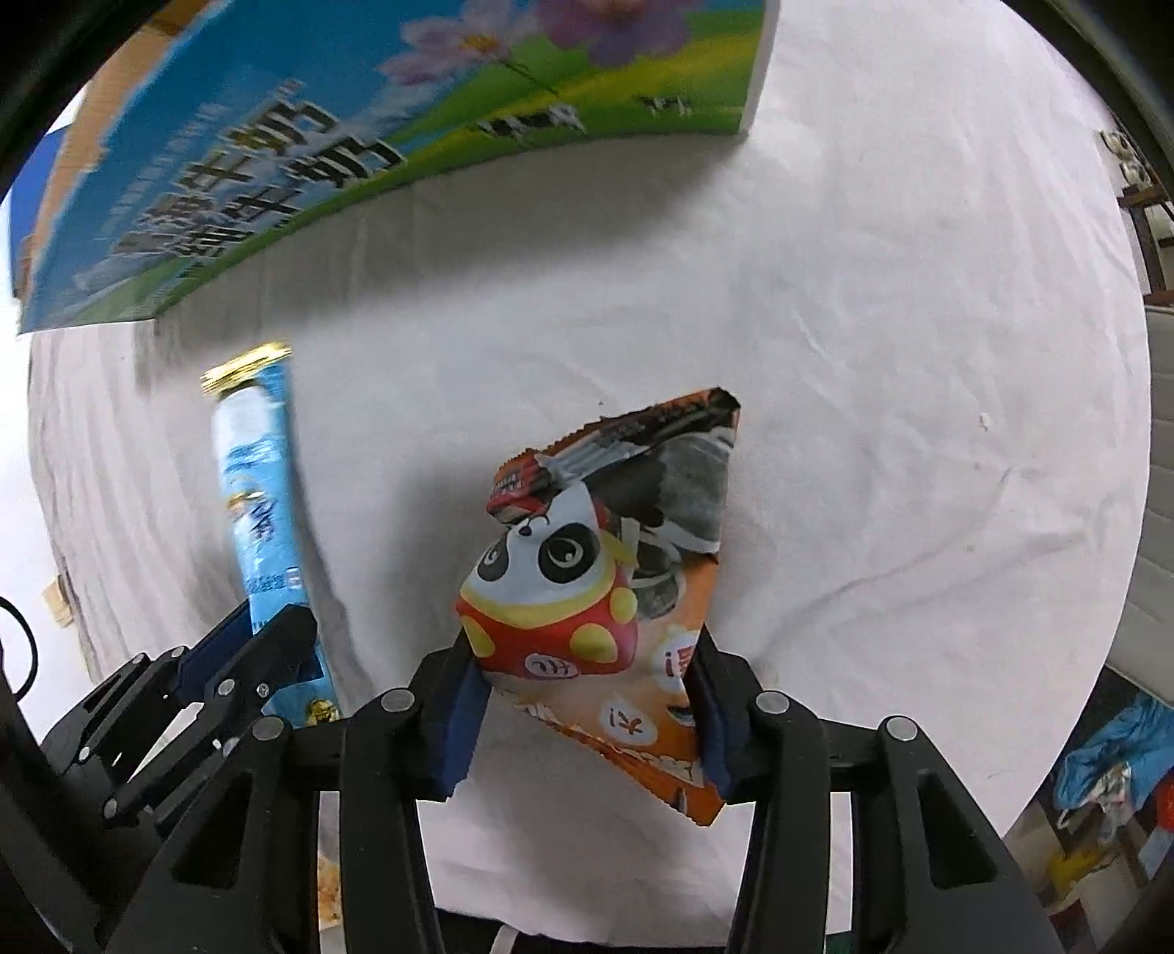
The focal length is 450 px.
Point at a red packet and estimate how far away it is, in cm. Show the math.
Location: (585, 604)
Endpoints: (460, 596), (707, 606)
Size in pixels = √((707 − 460)² + (606 − 596)²) = 247 px
Actual size ≈ 4.9 cm
Depth = focal length × actual size ÷ size in pixels = 450 × 4.9 ÷ 247 = 8.9 cm
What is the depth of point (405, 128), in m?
0.090
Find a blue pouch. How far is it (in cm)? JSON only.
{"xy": [250, 428], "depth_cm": 13.5}
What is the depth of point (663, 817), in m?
0.138
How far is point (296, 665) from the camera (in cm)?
11.5
